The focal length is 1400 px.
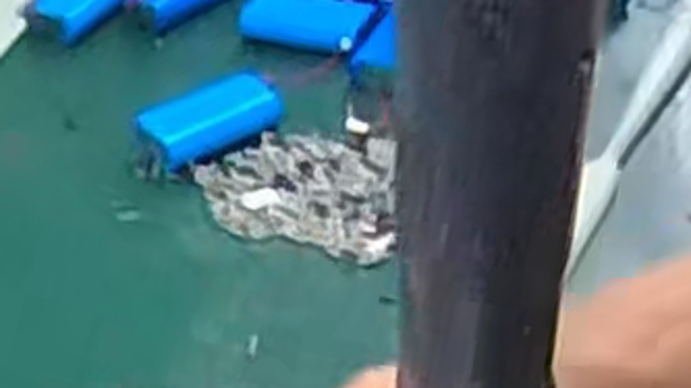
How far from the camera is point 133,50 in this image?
0.73 metres

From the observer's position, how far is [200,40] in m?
0.75

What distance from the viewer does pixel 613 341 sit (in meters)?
0.37

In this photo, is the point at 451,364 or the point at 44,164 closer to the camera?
the point at 451,364

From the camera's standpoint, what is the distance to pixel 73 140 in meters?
0.67

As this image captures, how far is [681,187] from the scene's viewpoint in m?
0.64

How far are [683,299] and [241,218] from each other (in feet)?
0.90

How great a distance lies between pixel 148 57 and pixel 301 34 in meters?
0.08

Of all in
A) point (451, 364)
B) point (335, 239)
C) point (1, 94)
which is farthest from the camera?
point (1, 94)

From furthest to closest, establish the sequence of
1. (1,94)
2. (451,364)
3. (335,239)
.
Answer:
(1,94) > (335,239) > (451,364)

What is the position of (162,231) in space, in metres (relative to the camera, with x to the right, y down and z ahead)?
(-0.083, 0.017, 0.630)

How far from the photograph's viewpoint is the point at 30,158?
2.140ft

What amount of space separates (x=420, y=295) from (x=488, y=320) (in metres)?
0.01

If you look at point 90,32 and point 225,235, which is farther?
point 90,32

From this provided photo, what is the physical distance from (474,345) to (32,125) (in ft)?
1.46

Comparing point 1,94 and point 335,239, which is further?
point 1,94

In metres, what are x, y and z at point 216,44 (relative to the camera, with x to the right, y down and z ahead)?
(-0.068, -0.079, 0.743)

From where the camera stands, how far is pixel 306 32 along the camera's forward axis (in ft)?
2.42

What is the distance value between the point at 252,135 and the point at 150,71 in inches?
3.46

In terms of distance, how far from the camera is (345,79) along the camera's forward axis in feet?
2.28

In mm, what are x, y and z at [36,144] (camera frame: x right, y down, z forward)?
(-147, -24, 661)

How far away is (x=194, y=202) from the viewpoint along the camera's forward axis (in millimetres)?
639

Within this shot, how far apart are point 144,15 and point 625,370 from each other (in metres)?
0.45
